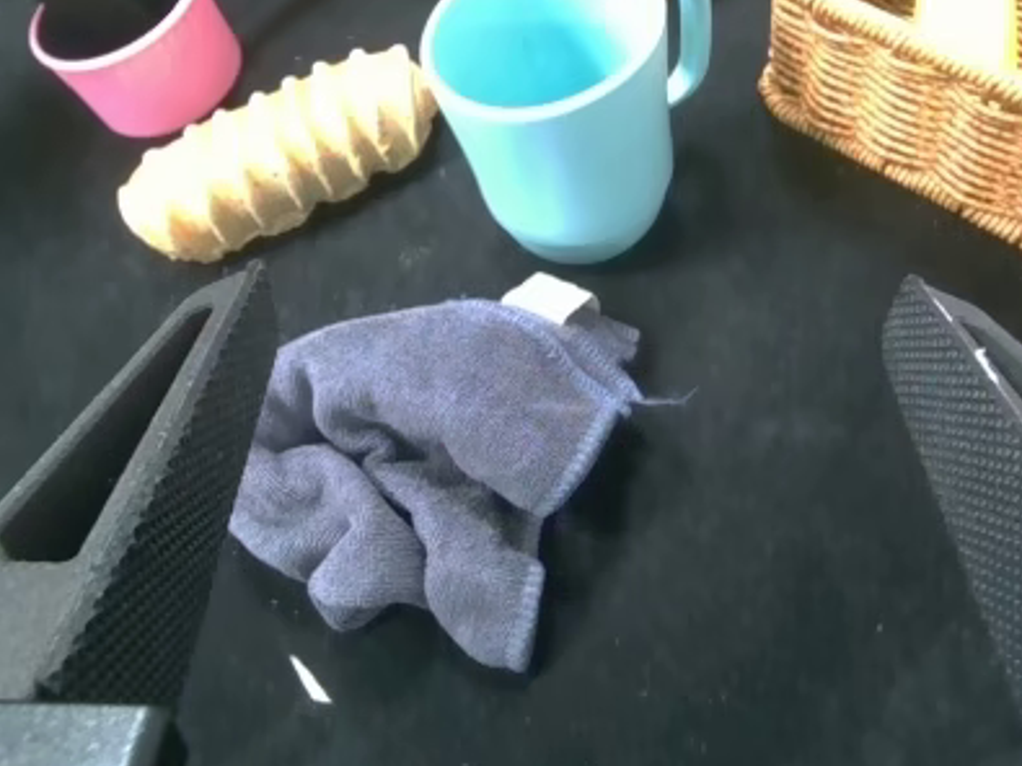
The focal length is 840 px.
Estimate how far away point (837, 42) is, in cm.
28.6
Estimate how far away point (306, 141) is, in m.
0.355
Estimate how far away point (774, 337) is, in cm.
29.6
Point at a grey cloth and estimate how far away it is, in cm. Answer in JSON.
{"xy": [446, 407], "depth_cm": 25.3}
